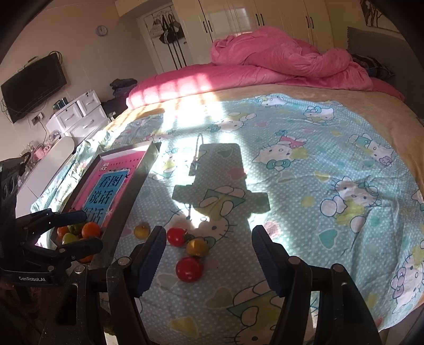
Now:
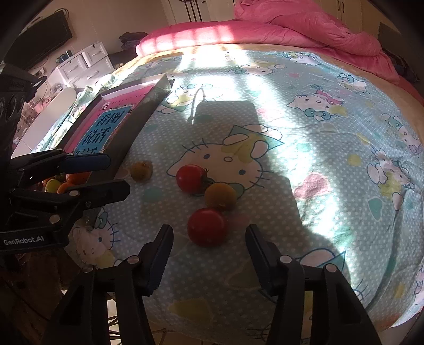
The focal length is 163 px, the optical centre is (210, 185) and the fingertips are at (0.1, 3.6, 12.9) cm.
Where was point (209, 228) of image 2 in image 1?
[188, 270]
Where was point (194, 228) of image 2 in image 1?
[179, 271]
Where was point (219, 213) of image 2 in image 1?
[195, 260]
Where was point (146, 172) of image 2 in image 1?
[146, 232]
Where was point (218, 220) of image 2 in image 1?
[195, 265]
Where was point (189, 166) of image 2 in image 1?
[175, 228]
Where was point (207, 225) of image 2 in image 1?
[187, 268]
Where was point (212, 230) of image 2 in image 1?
[191, 271]
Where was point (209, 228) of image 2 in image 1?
[189, 270]
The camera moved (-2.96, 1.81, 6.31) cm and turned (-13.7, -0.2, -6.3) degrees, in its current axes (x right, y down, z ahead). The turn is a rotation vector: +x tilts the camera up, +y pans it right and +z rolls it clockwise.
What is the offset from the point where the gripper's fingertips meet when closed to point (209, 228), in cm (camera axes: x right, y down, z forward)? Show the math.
Match in image 1: (188, 270)
Lens distortion: too large to triangulate
Depth by eye: about 11.2 cm
Right of the camera = (x - centre x) * depth / focal length = (209 - 210) * 11.2 / 163 = -0.1 cm
Down from the camera = (y - centre y) * depth / focal length = (228 - 185) * 11.2 / 163 = 3.0 cm
Offset = (right, down, depth) - fingertips = (-0.1, 3.0, 11.2) - (0.1, 3.6, 12.9) = (-0.2, -0.6, -1.7) cm
Between the fingers? maybe
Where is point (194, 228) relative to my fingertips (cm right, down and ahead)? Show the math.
Match in image 1: (179, 271)
Lens distortion: too large to triangulate
Depth by eye: about 11.5 cm
Right of the camera = (x - centre x) * depth / focal length = (194 - 210) * 11.5 / 163 = -1.1 cm
Down from the camera = (y - centre y) * depth / focal length = (228 - 185) * 11.5 / 163 = 3.0 cm
Offset = (right, down, depth) - fingertips = (-1.1, 3.0, 11.5) - (0.1, 3.6, 12.9) = (-1.2, -0.6, -1.4) cm
Between the fingers? yes
